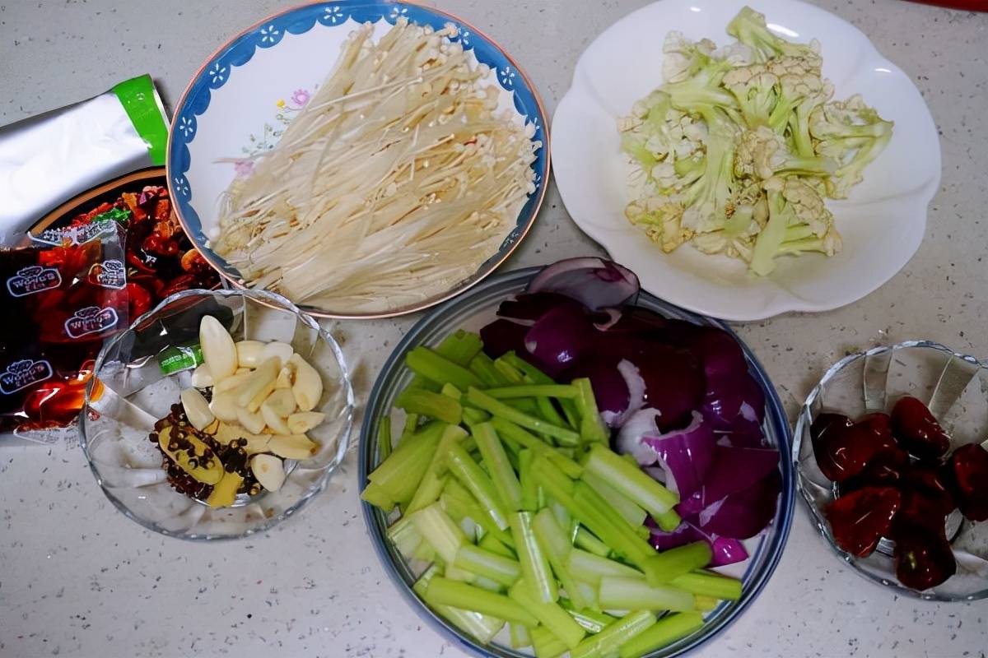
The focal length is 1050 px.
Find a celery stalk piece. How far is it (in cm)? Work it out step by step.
Location: (476, 601)
Opposite edges: (426, 586), (538, 619)
Span in the image = sqrt((538 - 426)^2 + (619 - 586)^2) = 117 px
True span: about 5.4 cm
Distance from the camera = focal length * true span / span in the image = 1050 * 5.4 / 117 = 48.5 cm
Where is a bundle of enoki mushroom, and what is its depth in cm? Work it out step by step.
Location: (381, 178)
Opposite edges: (251, 285), (497, 90)
Span in the image = sqrt((497 - 251)^2 + (285 - 90)^2) = 314 px
True span: about 17.1 cm
Distance from the camera = focal length * true span / span in the image = 1050 * 17.1 / 314 = 57.2 cm
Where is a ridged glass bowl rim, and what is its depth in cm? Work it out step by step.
Location: (340, 438)
Opposite edges: (95, 478), (342, 353)
Span in the image = sqrt((342 - 95)^2 + (478 - 353)^2) = 277 px
True span: about 14.0 cm
Distance from the camera = focal length * true span / span in the image = 1050 * 14.0 / 277 = 53.1 cm
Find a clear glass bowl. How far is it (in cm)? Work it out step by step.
Location: (156, 392)
Opposite edges: (89, 464), (342, 355)
Span in the image = sqrt((342 - 89)^2 + (464 - 355)^2) = 275 px
True span: about 14.1 cm
Distance from the camera = focal length * true span / span in the image = 1050 * 14.1 / 275 = 53.8 cm
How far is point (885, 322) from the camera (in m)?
0.585
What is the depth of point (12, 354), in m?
0.549
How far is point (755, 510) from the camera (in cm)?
49.3
